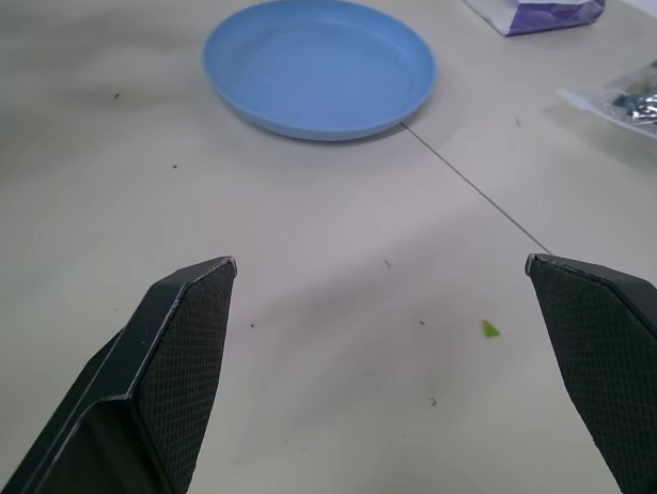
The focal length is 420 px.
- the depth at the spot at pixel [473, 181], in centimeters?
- 33.6 cm
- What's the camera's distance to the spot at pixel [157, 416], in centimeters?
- 6.1 cm
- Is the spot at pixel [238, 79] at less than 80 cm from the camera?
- yes
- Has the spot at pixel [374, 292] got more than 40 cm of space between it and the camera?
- no
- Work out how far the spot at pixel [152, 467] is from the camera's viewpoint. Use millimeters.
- 63 mm
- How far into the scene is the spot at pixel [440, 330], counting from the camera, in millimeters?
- 248 mm
